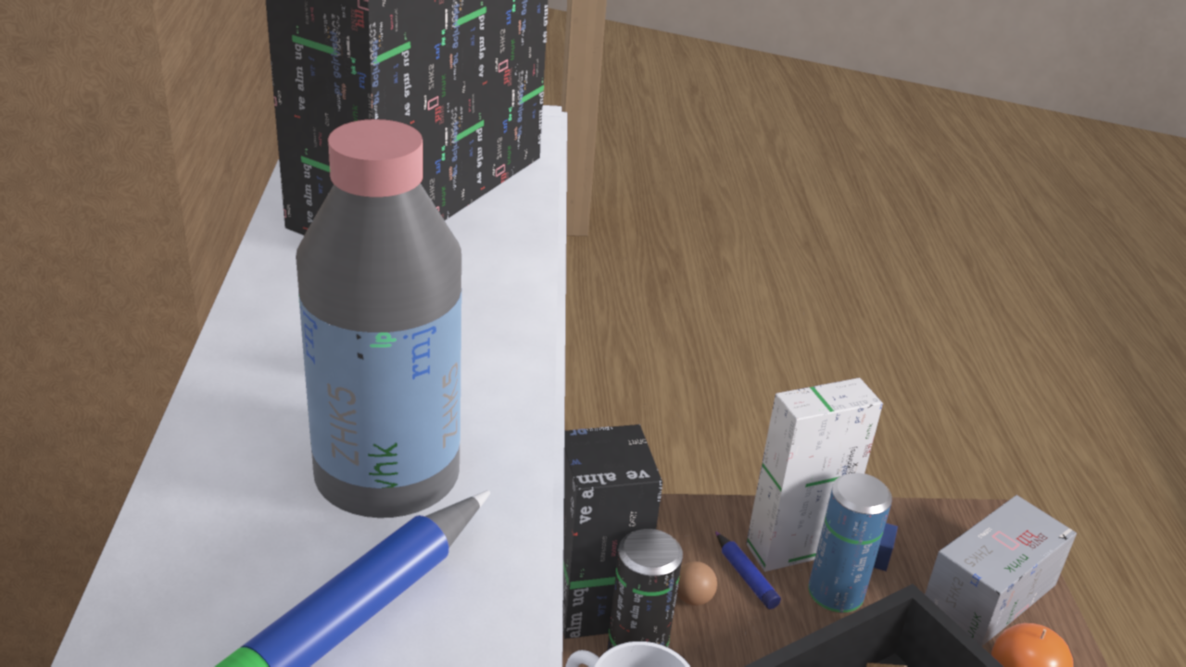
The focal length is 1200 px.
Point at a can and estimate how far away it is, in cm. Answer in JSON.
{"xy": [645, 588], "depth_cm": 98.1}
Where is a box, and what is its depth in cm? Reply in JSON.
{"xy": [808, 466], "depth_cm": 109.8}
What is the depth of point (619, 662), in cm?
94.6
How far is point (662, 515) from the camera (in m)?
1.22
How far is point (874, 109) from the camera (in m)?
4.02
